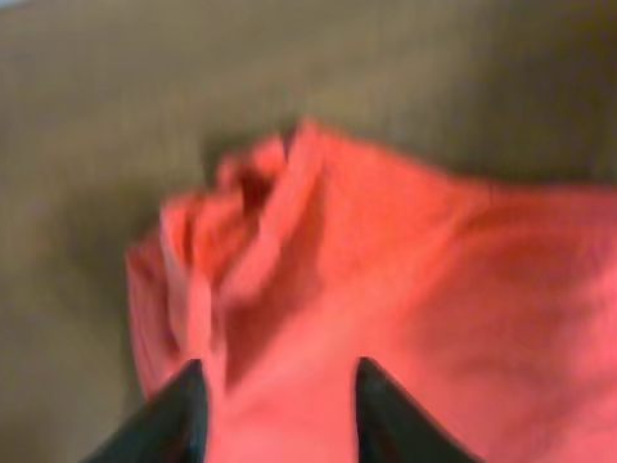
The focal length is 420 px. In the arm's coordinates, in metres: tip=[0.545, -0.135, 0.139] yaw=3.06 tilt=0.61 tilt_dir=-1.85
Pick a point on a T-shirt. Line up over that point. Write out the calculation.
T-shirt: pixel (450, 296)
Where the gripper would land: (248, 328)
Offset right in the picture ≈ 0.125 m
Offset up in the picture ≈ 0.017 m
Picture right, in the arm's axes = (cos(yaw), sin(yaw)) = (cos(3.06), sin(3.06)) = (-0.997, 0.082)
Picture up, in the arm's axes = (-sin(yaw), cos(yaw)) = (-0.082, -0.997)
Move = offset right · picture right + offset up · picture up = 0.125 · (-0.997, 0.082) + 0.017 · (-0.082, -0.997) = (-0.126, -0.007) m
Target = tip + move = (0.545, -0.135) + (-0.126, -0.007) = (0.419, -0.142) m
Length of the move = √((-0.126)² + (-0.007)²) = 0.126 m
Lined up already (within 0.02 m)? 0.126 ≥ 0.02, so no
